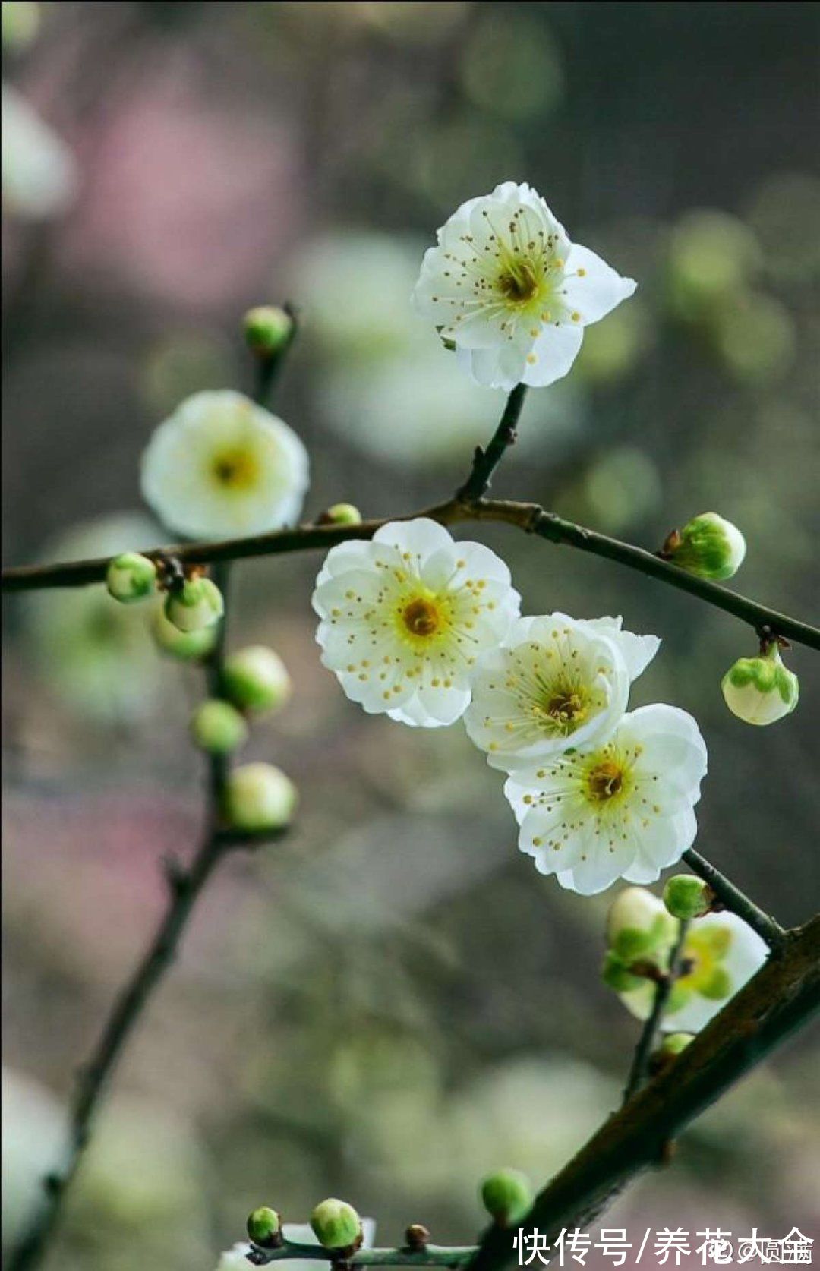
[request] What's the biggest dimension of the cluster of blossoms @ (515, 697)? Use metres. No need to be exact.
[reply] 0.06 m
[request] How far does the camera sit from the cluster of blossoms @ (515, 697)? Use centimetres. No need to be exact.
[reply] 26 cm
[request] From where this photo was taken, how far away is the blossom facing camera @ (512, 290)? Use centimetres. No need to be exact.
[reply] 27 cm
